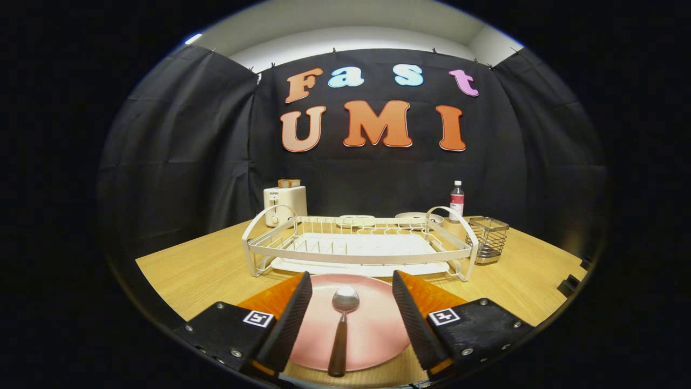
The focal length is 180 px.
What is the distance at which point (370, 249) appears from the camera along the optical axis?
16.20 inches

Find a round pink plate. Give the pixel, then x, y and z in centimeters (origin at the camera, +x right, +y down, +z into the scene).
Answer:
(372, 329), at (2.6, 16.8, 15.0)

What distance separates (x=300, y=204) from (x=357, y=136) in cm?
48.4

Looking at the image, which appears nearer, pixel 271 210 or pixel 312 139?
pixel 271 210

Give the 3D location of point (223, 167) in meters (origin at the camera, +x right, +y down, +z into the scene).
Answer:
(-0.742, -0.228, 0.822)

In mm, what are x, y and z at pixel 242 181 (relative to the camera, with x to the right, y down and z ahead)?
(-672, -143, 949)

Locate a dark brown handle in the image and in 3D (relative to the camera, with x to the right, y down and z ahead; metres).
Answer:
[341, 329], at (-0.009, 0.167, 0.151)

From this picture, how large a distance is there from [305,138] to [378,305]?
95.6 cm

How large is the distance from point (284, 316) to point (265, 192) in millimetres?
599

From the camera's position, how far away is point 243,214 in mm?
952

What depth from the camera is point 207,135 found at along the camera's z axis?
2.238ft

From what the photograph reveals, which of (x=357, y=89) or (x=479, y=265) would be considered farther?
(x=357, y=89)

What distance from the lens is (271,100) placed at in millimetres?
914

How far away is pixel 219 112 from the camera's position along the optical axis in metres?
0.710

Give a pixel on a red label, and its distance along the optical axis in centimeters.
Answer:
(456, 200), 62.8 centimeters

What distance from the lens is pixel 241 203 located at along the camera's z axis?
942 millimetres

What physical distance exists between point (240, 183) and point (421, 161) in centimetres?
104.5

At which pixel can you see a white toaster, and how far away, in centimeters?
(286,199), 60.0 centimeters

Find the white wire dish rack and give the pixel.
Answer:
(359,246)

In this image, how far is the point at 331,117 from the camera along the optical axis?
33.90 inches

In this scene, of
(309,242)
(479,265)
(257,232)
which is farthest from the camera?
(257,232)

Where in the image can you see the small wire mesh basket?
[487, 237]

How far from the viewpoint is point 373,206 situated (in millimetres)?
893
